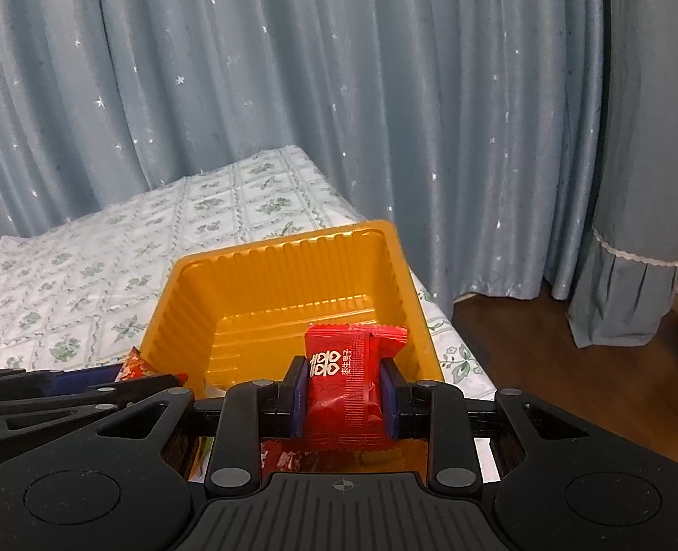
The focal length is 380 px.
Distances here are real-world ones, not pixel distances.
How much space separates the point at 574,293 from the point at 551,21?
0.898 meters

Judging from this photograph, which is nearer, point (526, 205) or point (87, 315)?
point (87, 315)

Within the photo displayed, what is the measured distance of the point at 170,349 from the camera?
11.45 inches

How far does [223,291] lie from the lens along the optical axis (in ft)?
1.202

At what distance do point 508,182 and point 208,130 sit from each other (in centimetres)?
87.1

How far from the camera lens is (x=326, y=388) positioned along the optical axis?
0.127m

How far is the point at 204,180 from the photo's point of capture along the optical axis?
70.4 centimetres

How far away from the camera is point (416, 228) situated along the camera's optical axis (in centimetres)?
102.2

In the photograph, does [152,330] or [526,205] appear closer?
[152,330]

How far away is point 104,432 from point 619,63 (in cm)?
115.3

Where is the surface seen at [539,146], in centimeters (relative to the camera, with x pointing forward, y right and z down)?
(98.4, 59.3, -38.3)

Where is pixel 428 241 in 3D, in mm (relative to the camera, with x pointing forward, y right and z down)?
(1025, 244, -91)

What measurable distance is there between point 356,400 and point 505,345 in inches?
49.07

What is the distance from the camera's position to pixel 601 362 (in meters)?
1.071

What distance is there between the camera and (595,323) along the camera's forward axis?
107.3 centimetres

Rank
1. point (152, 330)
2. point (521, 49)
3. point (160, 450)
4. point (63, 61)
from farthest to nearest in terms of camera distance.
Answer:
point (521, 49) → point (63, 61) → point (152, 330) → point (160, 450)

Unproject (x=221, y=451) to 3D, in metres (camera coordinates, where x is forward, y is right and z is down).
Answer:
(0.065, -0.022, 0.033)

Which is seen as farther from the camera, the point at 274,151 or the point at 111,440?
the point at 274,151

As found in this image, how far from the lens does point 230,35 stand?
0.631 metres

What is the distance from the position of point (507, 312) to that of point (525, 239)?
0.295 m

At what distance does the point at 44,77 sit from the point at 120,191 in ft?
1.159

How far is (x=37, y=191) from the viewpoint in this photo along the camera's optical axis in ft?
2.247

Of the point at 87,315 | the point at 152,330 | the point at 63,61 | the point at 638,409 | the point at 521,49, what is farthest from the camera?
the point at 638,409
